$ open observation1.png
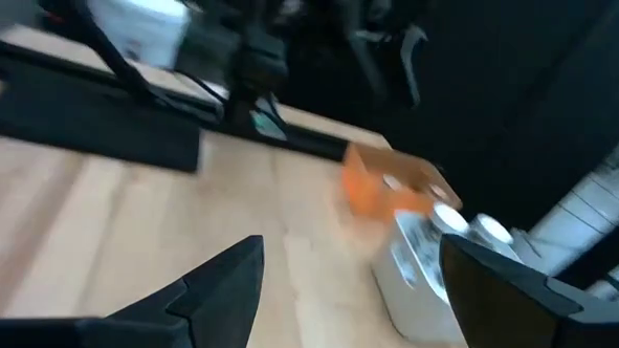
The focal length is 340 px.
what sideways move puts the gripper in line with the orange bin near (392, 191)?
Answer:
10.3cm right, roughly.
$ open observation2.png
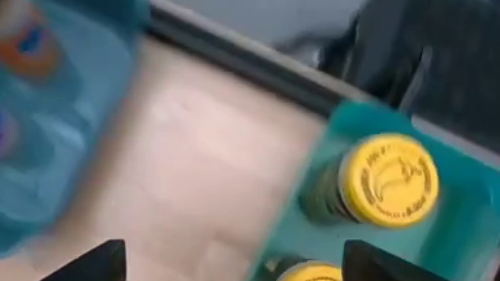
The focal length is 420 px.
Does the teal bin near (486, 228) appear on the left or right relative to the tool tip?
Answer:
Right!
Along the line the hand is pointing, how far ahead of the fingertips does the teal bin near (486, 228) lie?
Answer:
The teal bin near (486, 228): 15.2cm.
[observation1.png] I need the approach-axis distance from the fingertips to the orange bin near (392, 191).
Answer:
Looks like 40.4cm.
